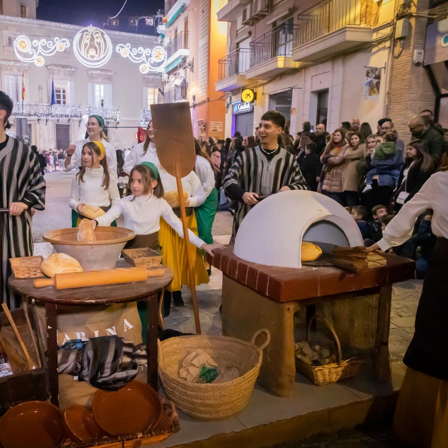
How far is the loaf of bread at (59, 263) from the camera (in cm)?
239.8
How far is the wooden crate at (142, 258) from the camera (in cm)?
271.7
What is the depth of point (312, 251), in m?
2.820
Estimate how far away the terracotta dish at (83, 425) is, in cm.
230.3
